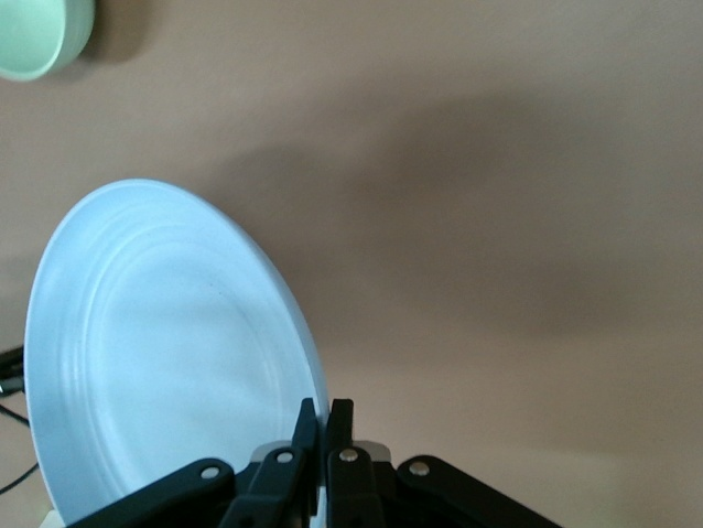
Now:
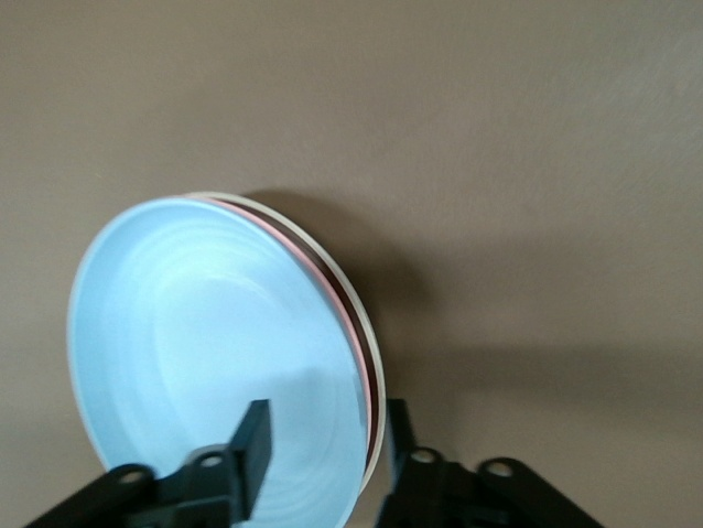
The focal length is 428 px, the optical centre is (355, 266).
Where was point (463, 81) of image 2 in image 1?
[274, 180]
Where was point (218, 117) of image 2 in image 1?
[150, 178]
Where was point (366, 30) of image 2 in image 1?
[224, 147]
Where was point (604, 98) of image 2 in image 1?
[332, 198]
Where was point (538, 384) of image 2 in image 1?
[321, 313]
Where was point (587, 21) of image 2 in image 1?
[322, 163]
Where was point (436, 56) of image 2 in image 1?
[260, 167]
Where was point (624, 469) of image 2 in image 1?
[355, 344]
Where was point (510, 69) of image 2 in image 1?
[293, 179]
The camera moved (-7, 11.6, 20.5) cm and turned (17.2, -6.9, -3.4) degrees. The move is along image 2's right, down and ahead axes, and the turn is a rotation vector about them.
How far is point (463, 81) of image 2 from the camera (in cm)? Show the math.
Same point in image 1: (274, 180)
Lens distortion: small
Without the rotation = (274, 180) rotated by (-17.2, 6.9, 3.4) degrees = (329, 307)
Disparity in y = 307 - 81 = 226 px
Pixels from centre = 307 - 266 = 41 px
Depth = (focal length · move down - pixels from centre · move ahead) / disparity = (428 · 11.6 - 41 · 20.5) / 226 = (4964.8 - 840.5) / 226 = 4124.3 / 226 = 18.2 cm
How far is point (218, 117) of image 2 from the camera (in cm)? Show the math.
Same point in image 1: (150, 178)
Lens distortion: small
Without the rotation = (150, 178) rotated by (-17.2, 6.9, 3.4) degrees = (215, 299)
Disparity in y = 299 - 117 = 182 px
Pixels from centre = 299 - 266 = 33 px
Depth = (focal length · move down - pixels from centre · move ahead) / disparity = (428 · 11.6 - 33 · 20.5) / 182 = (4964.8 - 676.5) / 182 = 4288.3 / 182 = 23.6 cm
